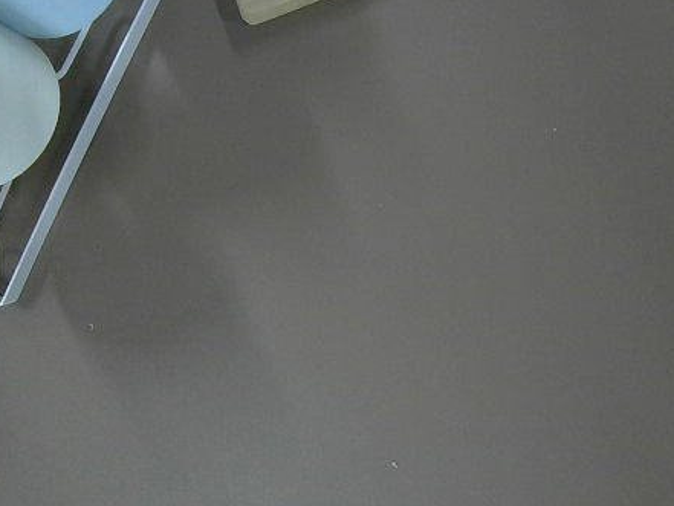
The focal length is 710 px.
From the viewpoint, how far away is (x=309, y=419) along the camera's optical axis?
0.399 meters

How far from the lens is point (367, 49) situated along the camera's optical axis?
0.377 m

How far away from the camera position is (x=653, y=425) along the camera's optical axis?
37.5 centimetres

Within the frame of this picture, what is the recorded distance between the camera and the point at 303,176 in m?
0.387

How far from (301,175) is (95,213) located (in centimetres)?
11.9

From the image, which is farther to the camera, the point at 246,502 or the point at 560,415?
the point at 246,502

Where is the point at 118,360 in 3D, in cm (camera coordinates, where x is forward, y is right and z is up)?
(41.1, -12.3, -6.1)

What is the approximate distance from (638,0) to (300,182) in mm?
200

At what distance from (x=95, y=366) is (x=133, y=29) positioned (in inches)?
7.39

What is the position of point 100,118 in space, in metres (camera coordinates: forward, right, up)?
(0.399, -0.131, 0.074)

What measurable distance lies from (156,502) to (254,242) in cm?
16.1

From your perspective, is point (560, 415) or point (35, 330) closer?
point (560, 415)

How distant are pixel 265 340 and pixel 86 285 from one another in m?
0.106

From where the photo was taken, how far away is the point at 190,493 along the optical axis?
41.2 cm

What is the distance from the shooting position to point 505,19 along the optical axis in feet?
1.201

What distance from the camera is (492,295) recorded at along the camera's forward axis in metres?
0.380

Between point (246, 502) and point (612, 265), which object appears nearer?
point (612, 265)

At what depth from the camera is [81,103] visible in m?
0.398

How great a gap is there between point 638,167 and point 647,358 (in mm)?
102

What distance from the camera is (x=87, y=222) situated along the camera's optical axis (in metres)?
0.406

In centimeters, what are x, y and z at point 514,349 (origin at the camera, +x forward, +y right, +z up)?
(38.1, 9.6, -5.2)
